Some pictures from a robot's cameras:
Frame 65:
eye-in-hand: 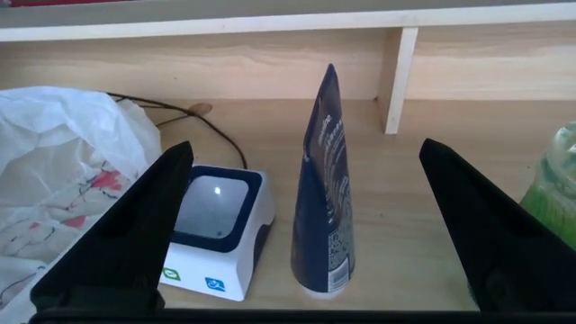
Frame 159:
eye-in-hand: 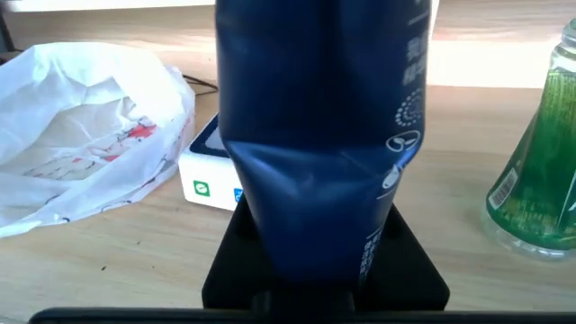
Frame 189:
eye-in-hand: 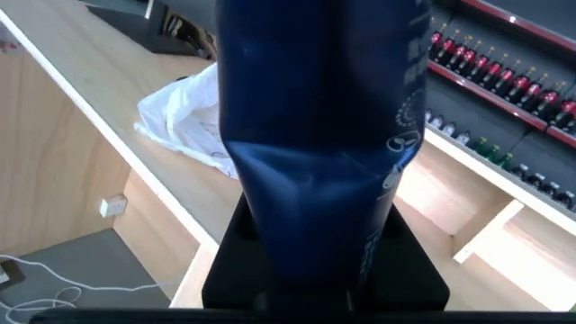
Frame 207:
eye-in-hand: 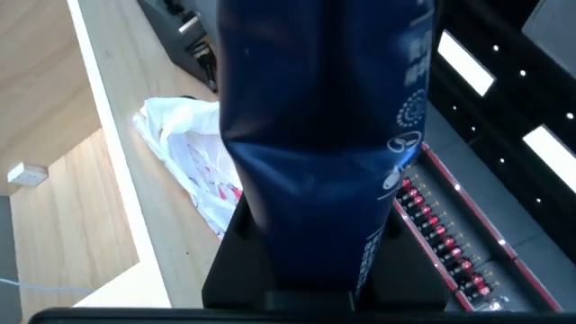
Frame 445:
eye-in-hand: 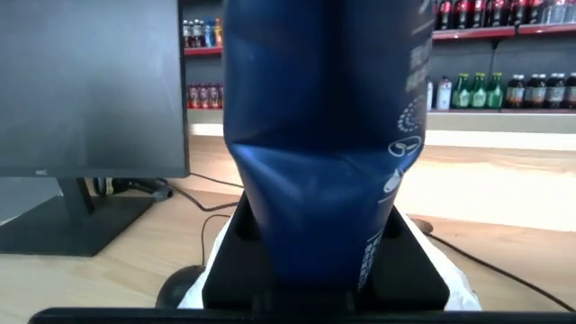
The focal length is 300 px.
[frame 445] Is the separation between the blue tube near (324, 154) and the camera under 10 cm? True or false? true
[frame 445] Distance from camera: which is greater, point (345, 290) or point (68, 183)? point (68, 183)
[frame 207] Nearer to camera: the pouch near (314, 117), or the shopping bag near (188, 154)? pouch
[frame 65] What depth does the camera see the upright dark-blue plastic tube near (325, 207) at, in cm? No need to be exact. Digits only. 17
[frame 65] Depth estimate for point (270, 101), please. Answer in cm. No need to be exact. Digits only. 56
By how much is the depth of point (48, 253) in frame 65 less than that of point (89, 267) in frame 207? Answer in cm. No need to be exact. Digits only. 68
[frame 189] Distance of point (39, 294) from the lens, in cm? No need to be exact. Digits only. 106
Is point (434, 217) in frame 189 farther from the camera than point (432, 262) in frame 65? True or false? true
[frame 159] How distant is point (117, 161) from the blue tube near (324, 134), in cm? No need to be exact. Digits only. 33
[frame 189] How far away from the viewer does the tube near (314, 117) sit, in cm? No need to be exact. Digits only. 5
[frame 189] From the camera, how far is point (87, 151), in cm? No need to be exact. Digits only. 104
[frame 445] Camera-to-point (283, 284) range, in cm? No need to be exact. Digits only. 7
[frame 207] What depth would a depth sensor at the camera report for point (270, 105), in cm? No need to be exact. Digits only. 5
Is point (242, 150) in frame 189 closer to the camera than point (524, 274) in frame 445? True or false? true
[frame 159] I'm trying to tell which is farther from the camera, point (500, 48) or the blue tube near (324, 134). point (500, 48)
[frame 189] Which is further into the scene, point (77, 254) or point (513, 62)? point (513, 62)
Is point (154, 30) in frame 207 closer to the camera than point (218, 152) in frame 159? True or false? false
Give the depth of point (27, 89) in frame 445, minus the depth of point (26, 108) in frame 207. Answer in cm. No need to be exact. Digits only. -43
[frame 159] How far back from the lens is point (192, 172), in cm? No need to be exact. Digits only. 28
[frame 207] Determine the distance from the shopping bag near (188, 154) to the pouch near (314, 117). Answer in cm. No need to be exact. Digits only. 48
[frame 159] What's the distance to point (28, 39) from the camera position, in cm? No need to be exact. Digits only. 68
